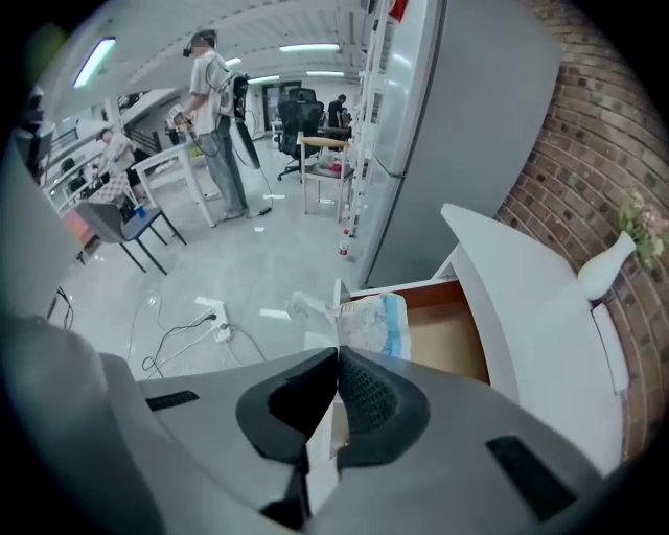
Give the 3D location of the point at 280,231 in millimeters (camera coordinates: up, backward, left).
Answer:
(295, -1361, 506)

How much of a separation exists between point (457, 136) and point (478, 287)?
1.701 feet

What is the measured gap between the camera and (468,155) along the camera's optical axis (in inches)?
15.49

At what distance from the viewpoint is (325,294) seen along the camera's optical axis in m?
0.994

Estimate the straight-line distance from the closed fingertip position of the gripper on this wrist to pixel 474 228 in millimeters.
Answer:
274

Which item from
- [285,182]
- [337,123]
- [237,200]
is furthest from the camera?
[337,123]

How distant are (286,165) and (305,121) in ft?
3.997

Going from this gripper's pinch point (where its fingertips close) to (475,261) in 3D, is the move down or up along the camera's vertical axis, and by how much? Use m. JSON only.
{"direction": "up", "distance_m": 0.056}

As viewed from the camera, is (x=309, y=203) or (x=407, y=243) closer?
(x=407, y=243)

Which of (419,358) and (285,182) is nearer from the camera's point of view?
(419,358)

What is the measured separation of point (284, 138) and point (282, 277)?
1.860 metres

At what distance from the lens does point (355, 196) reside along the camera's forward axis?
1.126 m

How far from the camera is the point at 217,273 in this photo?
3.258ft

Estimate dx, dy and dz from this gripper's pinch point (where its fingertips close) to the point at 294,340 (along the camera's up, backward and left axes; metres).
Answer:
(-0.352, -0.679, 0.222)

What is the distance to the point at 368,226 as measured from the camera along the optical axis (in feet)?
2.631

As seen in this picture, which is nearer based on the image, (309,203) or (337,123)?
(309,203)

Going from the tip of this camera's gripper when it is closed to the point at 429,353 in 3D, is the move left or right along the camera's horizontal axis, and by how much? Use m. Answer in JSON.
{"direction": "right", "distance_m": 0.219}

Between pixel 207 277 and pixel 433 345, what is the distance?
132.9cm

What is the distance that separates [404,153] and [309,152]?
1.895 metres

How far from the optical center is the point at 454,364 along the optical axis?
0.273m

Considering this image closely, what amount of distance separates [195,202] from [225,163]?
1.129 meters

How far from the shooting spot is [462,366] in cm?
26.2

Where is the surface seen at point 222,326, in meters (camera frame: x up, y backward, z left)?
(-0.342, -0.727, 0.631)

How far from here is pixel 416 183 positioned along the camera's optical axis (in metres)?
0.503

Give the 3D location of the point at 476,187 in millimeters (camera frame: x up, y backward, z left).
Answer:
(309, -478, -557)

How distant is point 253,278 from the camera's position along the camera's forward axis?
39.65 inches

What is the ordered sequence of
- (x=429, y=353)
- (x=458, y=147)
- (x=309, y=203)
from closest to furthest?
(x=429, y=353)
(x=458, y=147)
(x=309, y=203)
